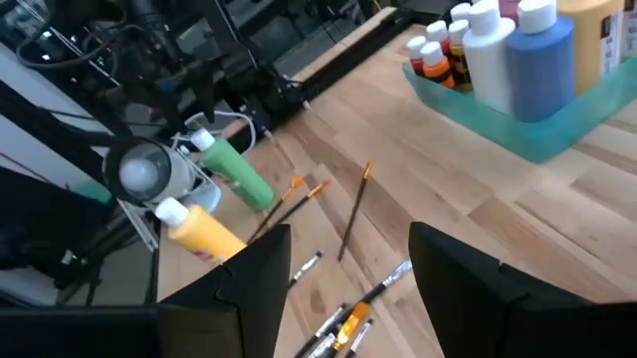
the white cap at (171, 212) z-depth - 37 cm
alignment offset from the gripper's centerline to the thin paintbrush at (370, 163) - 6 cm to the right / 10 cm down
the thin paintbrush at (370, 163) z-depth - 49 cm
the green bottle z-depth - 48 cm
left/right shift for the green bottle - 17 cm to the left
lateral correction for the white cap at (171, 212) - left
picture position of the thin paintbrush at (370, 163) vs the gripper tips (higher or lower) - higher
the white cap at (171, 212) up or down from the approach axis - down
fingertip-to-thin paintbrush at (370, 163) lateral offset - 6 cm to the right
